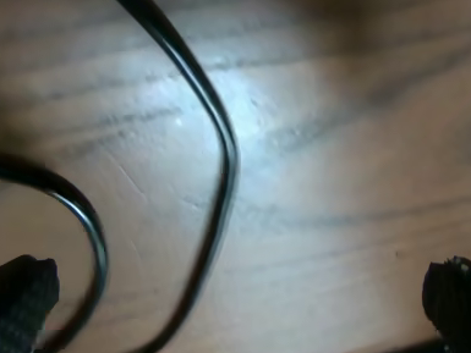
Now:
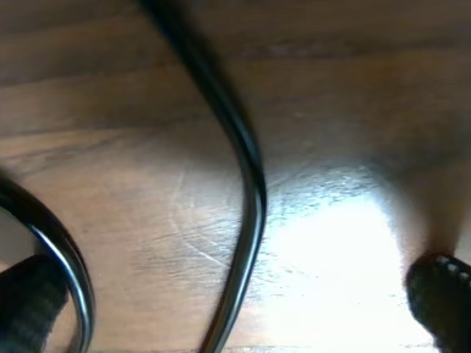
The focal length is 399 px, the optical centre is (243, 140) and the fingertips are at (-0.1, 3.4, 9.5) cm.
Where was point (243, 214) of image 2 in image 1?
[220, 169]
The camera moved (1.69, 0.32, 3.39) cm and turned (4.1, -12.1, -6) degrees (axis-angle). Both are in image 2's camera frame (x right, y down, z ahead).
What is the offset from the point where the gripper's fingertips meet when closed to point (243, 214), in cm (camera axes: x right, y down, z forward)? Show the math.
Same point in image 1: (220, 169)
Lens distortion: small
Corrected for the turn = (220, 169) rotated by (-4.1, 12.1, 6) degrees = (300, 200)
Parallax in x = 300 − 243 = 57 px
Pixels from centre = 300 − 243 = 57 px
Depth = (focal length × move right − pixels from centre × move ahead) / parallax = (399 × 1.69 − 57 × 3.39) / 57 = (674.31 − 193.23) / 57 = 481.08 / 57 = 8.4 cm
Right of the camera = (x − centre x) × depth / focal length = (243 − 243) × 8.4 / 399 = 0.0 cm
Down from the camera = (y − centre y) × depth / focal length = (214 − 140) × 8.4 / 399 = 1.6 cm
Offset = (right, down, depth) − fingertips = (0.0, 1.6, 8.4) − (-0.1, 3.4, 9.5) = (0.1, -1.8, -1.1) cm
Between the fingers? no
